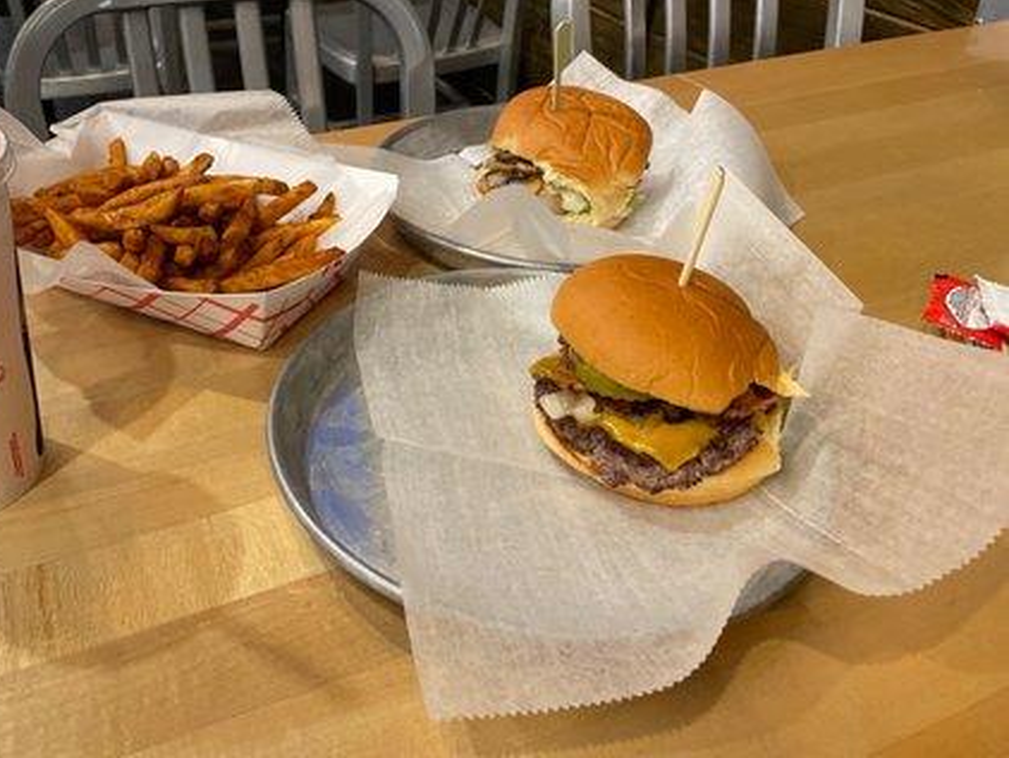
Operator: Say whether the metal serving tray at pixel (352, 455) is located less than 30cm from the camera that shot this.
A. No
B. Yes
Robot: A
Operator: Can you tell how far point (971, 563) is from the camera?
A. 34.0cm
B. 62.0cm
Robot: B
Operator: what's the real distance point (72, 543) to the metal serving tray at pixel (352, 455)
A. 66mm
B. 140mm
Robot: B
